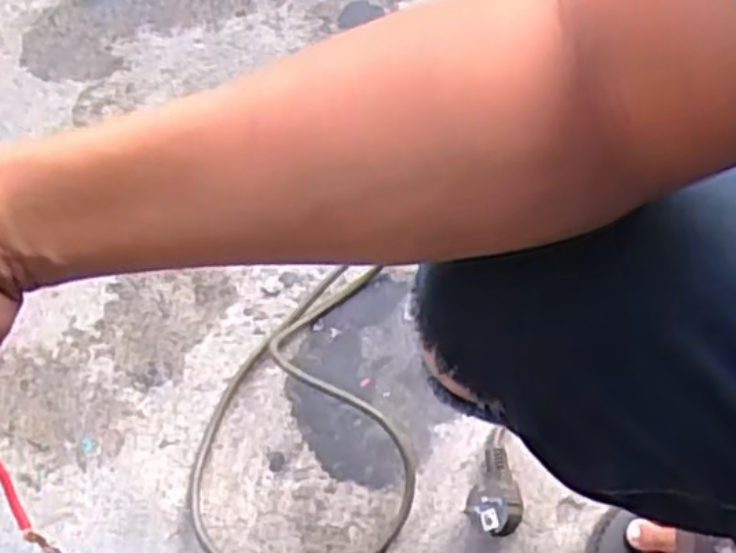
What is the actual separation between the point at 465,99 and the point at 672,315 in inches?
4.54

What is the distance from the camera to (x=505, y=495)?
582mm

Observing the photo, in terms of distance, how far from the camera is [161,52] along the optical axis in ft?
2.97

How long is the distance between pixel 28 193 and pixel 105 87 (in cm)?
64.9

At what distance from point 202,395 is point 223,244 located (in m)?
0.41

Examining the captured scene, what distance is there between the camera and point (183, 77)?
0.88 m

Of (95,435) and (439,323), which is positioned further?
(95,435)

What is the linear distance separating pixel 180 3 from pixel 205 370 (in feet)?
1.57

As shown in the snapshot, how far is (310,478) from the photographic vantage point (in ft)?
2.10

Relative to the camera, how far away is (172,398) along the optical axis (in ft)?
2.25

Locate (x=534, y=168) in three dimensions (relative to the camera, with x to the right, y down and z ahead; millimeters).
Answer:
(56, -36, 273)

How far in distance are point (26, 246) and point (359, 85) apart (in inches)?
4.92

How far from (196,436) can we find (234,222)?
413mm

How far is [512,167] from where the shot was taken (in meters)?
0.27

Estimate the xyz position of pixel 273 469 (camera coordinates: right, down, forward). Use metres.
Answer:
(-0.072, 0.148, 0.647)

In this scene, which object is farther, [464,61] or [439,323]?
[439,323]

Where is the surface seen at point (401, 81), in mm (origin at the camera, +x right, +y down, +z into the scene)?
(11, -64, 271)

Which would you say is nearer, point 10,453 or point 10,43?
point 10,453

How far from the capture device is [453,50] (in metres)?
0.27

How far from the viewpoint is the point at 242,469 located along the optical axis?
2.127 feet

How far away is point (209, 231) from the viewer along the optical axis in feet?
0.96

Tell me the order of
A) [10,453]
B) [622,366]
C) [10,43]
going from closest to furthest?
[622,366], [10,453], [10,43]

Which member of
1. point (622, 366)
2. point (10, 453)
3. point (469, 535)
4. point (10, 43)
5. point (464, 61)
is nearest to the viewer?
point (464, 61)
